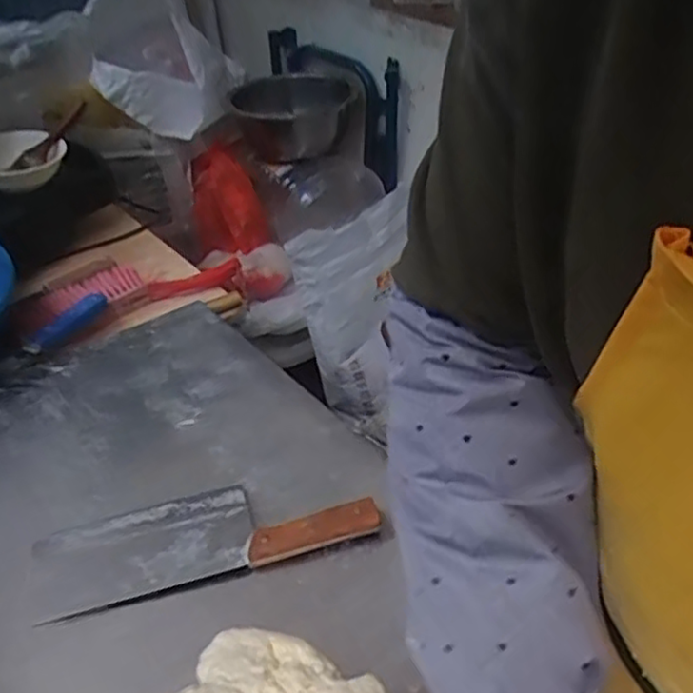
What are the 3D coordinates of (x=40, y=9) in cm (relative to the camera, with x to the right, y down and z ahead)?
(-49.1, -54.0, 113.0)

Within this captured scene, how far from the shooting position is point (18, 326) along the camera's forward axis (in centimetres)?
86.3

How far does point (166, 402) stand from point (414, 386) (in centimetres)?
45.8

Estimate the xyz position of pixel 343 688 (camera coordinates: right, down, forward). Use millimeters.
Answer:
(-2, 218, 449)

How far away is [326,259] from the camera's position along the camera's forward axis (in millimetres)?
1270

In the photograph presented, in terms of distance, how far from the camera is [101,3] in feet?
4.700

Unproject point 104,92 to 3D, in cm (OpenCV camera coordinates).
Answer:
(-47.8, -50.0, 138.8)

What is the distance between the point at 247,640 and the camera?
0.480 meters

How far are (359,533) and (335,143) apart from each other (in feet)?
3.590

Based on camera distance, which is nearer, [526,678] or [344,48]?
[526,678]

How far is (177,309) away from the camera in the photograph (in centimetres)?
93.9

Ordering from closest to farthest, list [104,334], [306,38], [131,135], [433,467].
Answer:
1. [433,467]
2. [104,334]
3. [131,135]
4. [306,38]

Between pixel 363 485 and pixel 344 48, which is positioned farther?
pixel 344 48

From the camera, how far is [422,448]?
387 millimetres

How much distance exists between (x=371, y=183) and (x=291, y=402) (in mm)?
838

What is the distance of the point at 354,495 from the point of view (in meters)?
0.682

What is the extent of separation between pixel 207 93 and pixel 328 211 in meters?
0.426

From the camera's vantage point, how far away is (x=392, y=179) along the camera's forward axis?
150.1 centimetres

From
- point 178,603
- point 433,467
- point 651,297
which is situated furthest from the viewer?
point 178,603

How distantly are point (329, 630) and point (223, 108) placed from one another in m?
1.325

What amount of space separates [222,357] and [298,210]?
0.774 m

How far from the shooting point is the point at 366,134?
1.534 meters

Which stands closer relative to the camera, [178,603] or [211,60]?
[178,603]
